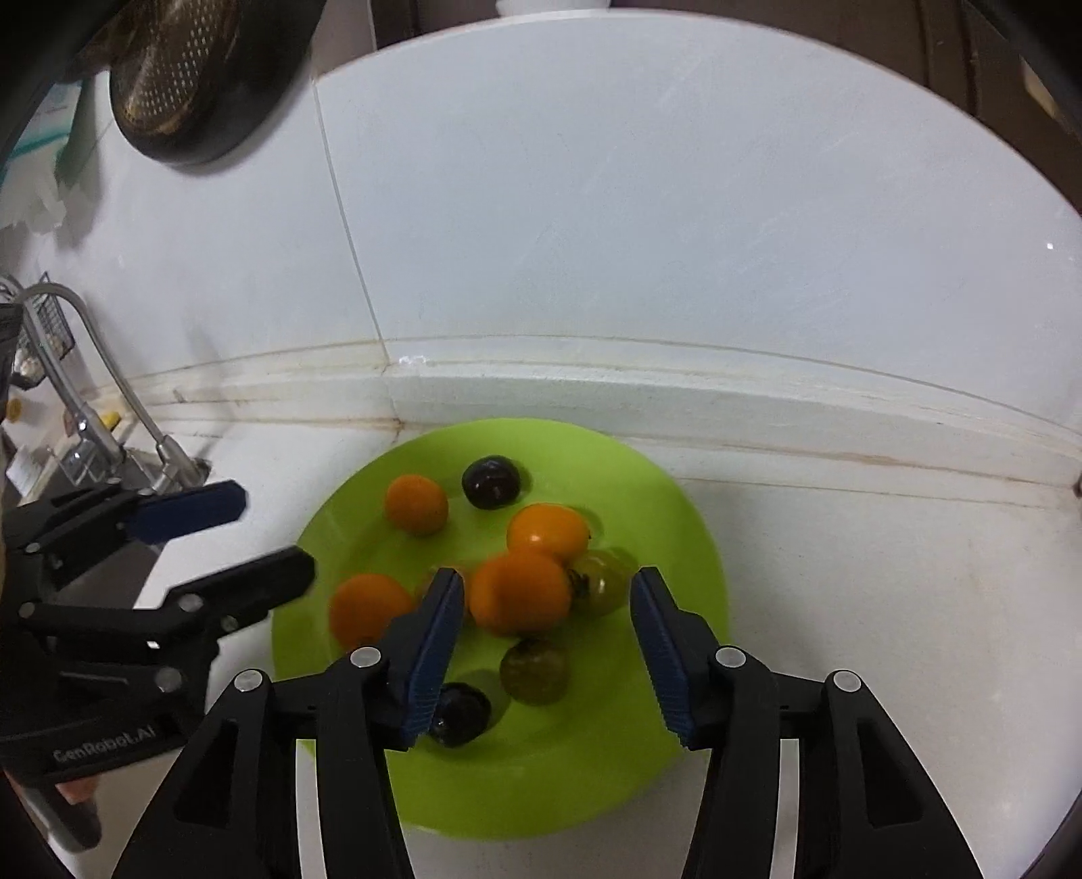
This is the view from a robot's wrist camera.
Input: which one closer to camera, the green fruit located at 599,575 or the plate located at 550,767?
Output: plate
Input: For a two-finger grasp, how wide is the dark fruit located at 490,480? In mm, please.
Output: 30
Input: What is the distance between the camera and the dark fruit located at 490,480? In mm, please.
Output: 209
